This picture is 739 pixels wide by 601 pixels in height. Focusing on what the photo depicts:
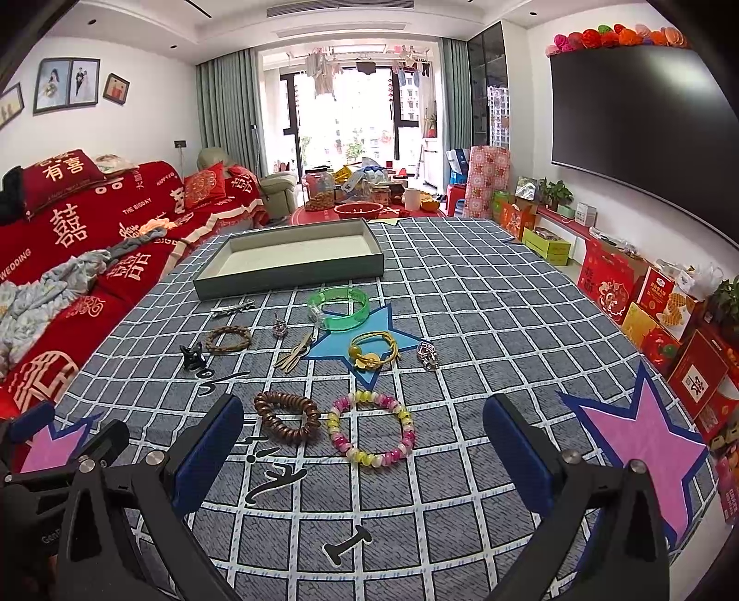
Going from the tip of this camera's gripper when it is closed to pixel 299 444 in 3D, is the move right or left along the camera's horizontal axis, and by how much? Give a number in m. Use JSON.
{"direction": "left", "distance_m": 0.047}

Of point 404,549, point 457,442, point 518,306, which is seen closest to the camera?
point 404,549

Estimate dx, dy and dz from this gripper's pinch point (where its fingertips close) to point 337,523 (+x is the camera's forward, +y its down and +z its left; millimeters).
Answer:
(13, 92, 16)

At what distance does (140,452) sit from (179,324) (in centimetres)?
20.7

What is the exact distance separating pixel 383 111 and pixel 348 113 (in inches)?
23.00

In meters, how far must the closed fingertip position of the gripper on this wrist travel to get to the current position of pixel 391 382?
0.12

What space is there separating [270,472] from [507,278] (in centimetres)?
40.1

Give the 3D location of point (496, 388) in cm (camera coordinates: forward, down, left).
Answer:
(22.5, 6.4, -11.8)

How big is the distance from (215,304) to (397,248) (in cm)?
32.5

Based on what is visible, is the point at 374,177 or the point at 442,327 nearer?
the point at 442,327

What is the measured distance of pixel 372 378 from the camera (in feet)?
0.82

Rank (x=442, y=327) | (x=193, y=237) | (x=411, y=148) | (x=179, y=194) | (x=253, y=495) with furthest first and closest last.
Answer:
1. (x=411, y=148)
2. (x=179, y=194)
3. (x=193, y=237)
4. (x=442, y=327)
5. (x=253, y=495)

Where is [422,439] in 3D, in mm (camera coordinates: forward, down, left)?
(192, 91, -45)

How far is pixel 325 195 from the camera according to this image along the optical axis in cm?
128.5

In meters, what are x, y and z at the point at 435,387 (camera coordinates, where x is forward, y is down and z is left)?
(0.235, 0.062, -0.064)

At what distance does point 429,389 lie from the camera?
9.25 inches

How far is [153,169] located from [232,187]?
728 mm

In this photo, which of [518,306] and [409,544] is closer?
[409,544]

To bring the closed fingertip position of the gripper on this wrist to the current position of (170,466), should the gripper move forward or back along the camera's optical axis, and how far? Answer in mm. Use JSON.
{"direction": "back", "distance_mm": 72}

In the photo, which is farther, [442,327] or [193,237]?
[193,237]

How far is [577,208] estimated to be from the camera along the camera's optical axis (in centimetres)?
161.5

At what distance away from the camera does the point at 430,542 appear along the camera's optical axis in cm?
12.7

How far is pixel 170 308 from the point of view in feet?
1.25

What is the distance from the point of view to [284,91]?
3.51m

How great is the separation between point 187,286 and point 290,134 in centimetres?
467.7

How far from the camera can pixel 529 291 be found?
358mm

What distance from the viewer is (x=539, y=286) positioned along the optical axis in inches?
14.49
